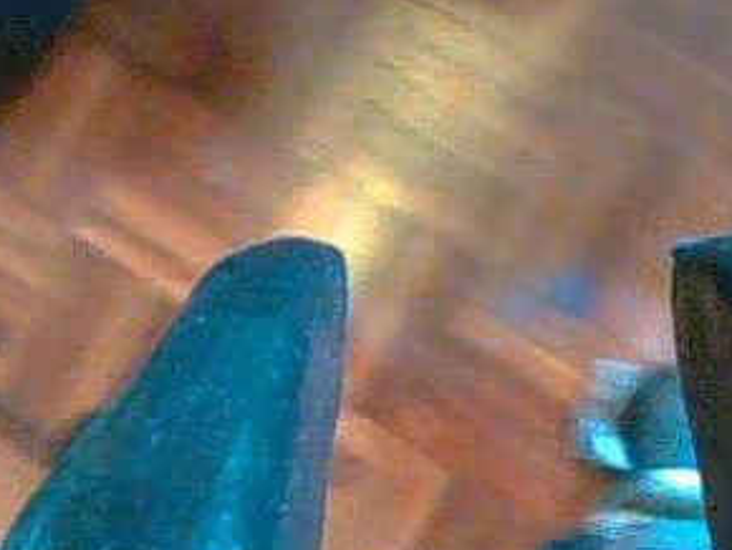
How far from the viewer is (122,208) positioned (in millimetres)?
687

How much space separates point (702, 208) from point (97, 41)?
40.7 centimetres

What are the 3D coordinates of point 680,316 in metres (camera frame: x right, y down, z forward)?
(0.032, 0.004, 0.100)

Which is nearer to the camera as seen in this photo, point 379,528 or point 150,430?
point 150,430

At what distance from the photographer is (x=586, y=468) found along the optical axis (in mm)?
629

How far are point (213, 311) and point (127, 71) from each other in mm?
633

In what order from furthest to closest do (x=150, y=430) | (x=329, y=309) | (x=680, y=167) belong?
1. (x=680, y=167)
2. (x=329, y=309)
3. (x=150, y=430)

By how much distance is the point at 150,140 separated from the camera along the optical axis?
680 millimetres

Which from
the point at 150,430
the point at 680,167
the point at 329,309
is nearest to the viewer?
the point at 150,430

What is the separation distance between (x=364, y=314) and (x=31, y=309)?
0.23 m

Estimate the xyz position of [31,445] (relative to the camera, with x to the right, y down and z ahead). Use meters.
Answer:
(-0.223, 0.113, 0.716)

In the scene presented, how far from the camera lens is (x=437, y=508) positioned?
0.65 m

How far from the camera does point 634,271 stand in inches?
24.18

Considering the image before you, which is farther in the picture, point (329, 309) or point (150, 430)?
point (329, 309)

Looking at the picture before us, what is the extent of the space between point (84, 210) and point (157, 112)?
0.270 ft

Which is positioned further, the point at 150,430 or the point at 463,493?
the point at 463,493

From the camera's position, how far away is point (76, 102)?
689 millimetres

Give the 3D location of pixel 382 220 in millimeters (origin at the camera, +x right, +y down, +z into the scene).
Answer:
(11, -35, 648)

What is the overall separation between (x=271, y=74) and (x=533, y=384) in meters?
0.26

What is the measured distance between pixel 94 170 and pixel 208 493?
0.66 m

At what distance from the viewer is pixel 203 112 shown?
670 millimetres

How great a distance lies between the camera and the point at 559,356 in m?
0.63

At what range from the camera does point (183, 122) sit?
674 mm
